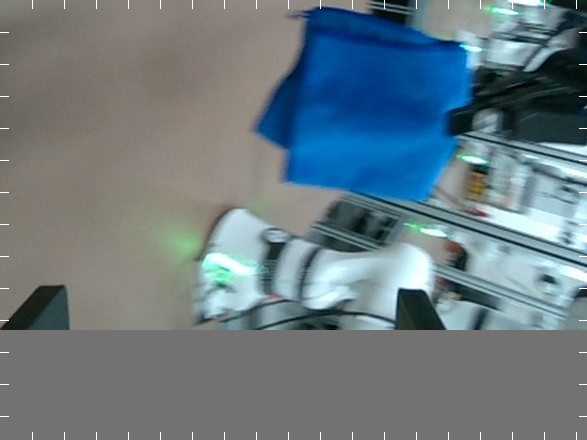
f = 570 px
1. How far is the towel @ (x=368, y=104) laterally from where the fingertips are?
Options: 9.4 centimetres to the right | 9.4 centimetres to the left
9.4 centimetres to the right
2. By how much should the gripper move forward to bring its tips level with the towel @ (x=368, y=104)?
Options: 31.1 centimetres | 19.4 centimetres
31.1 centimetres
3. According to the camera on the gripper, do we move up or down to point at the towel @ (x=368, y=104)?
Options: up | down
up
